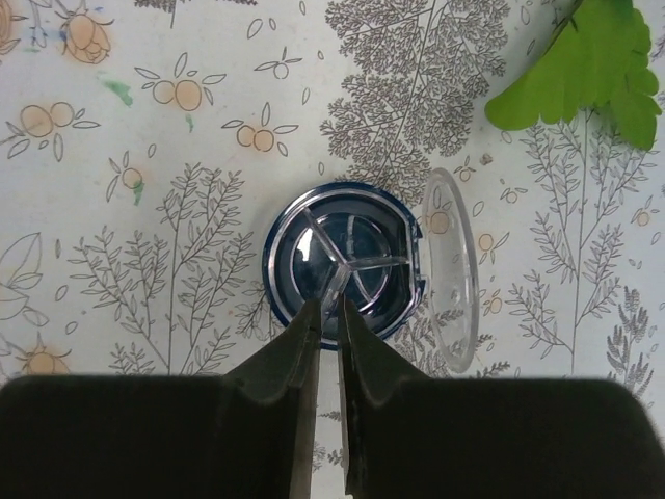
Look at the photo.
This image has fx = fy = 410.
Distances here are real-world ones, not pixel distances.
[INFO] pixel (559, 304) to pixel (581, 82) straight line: 11.2 centimetres
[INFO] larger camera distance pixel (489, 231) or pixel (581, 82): pixel (489, 231)
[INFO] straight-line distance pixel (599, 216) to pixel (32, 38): 27.7 centimetres
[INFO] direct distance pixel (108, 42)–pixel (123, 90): 2.0 centimetres
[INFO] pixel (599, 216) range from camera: 21.8 centimetres
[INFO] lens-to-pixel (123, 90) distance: 16.9 centimetres
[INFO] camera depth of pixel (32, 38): 16.1 centimetres
